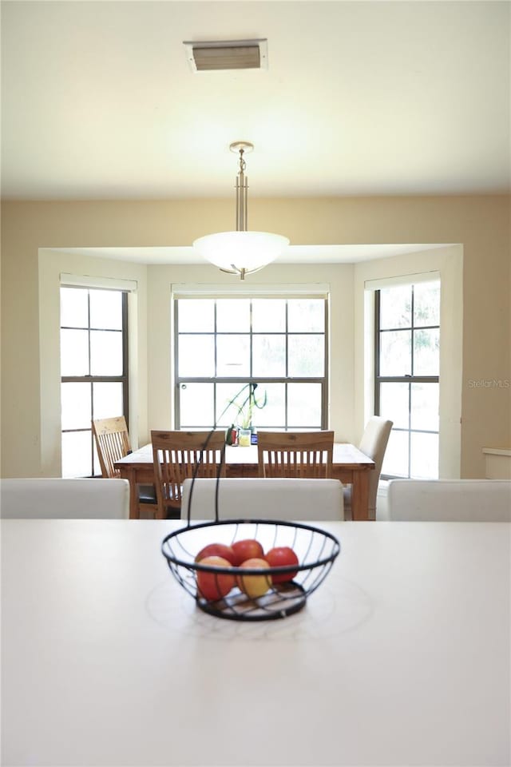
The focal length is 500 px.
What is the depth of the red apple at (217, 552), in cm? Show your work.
Edge pixels: (196, 556), (234, 559)
Real span ≈ 7.4 cm
Span in the image = √((234 − 196)² + (559 − 556)²) = 38 px
Distance from the camera = focal length × real span ÷ span in the image = 500 × 7.4 ÷ 38 = 97.4 cm
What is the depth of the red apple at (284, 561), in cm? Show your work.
Edge pixels: (281, 546), (281, 583)
Real span ≈ 7.1 cm
Span in the image = 583 − 546 = 37 px
Distance from the camera = focal length × real span ÷ span in the image = 500 × 7.1 ÷ 37 = 95.9 cm
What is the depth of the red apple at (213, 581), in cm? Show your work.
Edge pixels: (215, 556), (215, 601)
Real span ≈ 8.1 cm
Span in the image = 601 − 556 = 45 px
Distance from the camera = focal length × real span ÷ span in the image = 500 × 8.1 ÷ 45 = 90.0 cm
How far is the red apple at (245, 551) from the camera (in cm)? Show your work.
Edge pixels: (233, 555), (262, 547)
Real span ≈ 5.9 cm
Span in the image = √((262 − 233)² + (555 − 547)²) = 30 px
Distance from the camera = focal length × real span ÷ span in the image = 500 × 5.9 ÷ 30 = 98.3 cm
